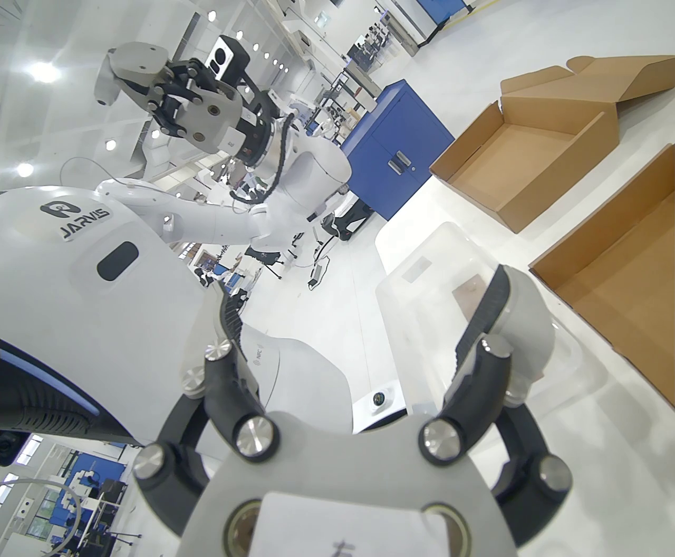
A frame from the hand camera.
Q1. depth of the spot at 483,167
Roughly is fine.
A1. Looks like 593 mm.

Q2. Estimate the real-world distance between the spot at 483,167 and the spot at 78,311. Roughly is fine.
A2. It comes to 750 mm.

Q3. How far is the spot at 616,299 from me, looking through this camera? Roughly is fine.
A3. Roughly 275 mm.

Q4. How far away from the viewer does the spot at 95,250 sit? Roughly is fine.
A4. The spot at 95,250 sits about 253 mm away.

Q5. As seen in the photo, which lies farther from the camera: the spot at 549,65 or the spot at 133,368?
A5. The spot at 549,65 is the farther one.

Q6. How far back from the lens is the spot at 78,311? Roughly is fine.
A6. 228 mm.

